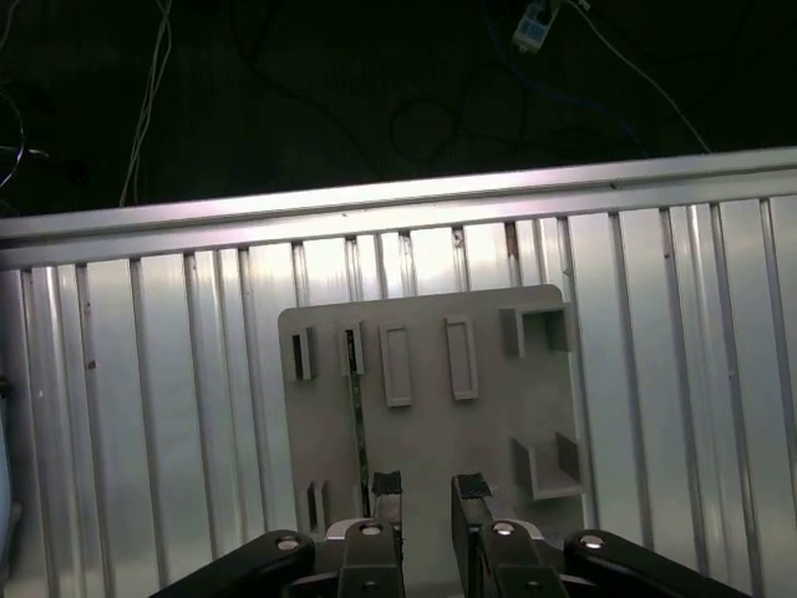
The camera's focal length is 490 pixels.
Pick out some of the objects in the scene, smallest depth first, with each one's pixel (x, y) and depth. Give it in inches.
- gray plastic fixture plate: [475, 381]; 13.6 in
- white power strip: [531, 33]; 46.9 in

